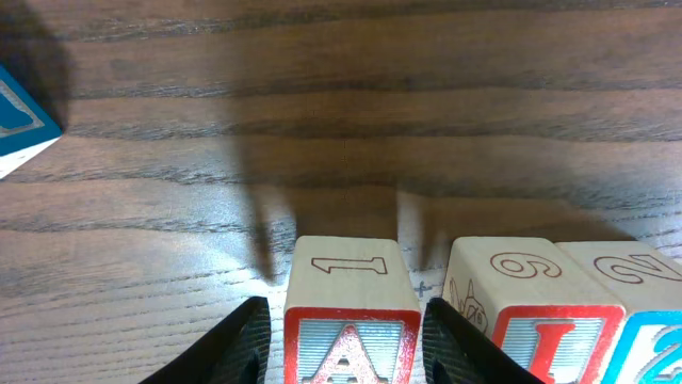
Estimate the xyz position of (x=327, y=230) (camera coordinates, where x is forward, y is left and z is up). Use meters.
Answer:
(0.099, 0.004, -0.011)

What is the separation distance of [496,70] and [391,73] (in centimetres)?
2.6

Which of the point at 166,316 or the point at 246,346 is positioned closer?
the point at 246,346

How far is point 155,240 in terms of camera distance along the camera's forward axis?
98mm

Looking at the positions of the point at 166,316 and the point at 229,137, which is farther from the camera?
the point at 166,316

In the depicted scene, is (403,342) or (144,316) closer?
(403,342)

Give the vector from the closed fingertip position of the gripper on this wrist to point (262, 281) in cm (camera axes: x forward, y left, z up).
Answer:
(0.9, 2.3, 0.7)

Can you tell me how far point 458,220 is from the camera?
0.100m

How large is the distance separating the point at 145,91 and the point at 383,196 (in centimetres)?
6.5

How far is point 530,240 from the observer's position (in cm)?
10.0

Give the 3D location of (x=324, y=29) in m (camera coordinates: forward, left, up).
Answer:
(0.079, 0.004, 0.037)

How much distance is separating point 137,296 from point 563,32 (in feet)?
0.448

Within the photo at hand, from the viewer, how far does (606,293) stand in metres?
0.080

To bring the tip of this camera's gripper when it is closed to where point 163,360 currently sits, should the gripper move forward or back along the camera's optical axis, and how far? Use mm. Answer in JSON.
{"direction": "forward", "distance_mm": 20}

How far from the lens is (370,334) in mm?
75

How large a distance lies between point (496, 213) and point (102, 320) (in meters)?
0.125

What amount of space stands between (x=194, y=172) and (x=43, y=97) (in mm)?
38

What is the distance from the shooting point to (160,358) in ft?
0.376

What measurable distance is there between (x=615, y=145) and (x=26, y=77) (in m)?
0.149

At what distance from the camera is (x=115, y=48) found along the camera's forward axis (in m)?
0.079

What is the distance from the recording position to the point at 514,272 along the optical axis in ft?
0.280

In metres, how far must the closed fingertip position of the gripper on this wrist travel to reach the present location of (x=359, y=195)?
0.033

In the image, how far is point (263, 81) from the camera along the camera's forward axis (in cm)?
8.3

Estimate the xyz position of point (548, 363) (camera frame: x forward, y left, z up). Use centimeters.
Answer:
(8.1, -4.8, -4.0)

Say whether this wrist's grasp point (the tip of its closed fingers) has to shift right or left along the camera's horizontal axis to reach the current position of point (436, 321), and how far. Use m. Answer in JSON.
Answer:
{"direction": "right", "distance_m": 0.023}
